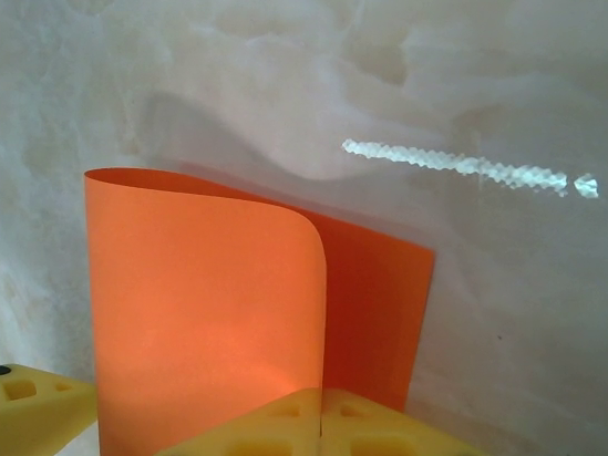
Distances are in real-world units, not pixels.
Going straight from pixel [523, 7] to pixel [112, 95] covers 11.5 centimeters.
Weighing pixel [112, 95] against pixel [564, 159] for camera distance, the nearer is pixel [564, 159].
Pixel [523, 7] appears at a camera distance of 6.6 centimeters.
